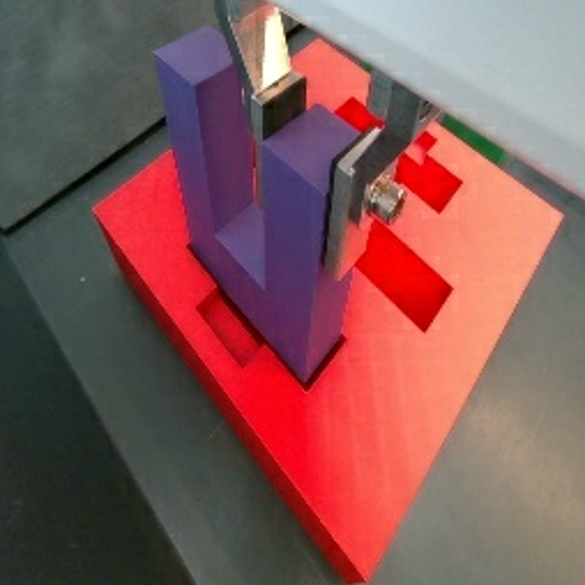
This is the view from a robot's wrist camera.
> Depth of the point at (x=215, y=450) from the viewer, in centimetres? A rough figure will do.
The depth is 23 cm.
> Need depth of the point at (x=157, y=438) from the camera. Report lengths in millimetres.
228 mm or so.
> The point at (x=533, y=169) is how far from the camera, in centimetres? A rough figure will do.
Close to 35 cm.
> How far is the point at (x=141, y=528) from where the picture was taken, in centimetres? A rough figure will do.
Roughly 19 cm from the viewpoint.
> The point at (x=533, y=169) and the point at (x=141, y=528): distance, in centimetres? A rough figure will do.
approx 40 cm
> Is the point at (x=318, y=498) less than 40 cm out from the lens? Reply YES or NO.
YES
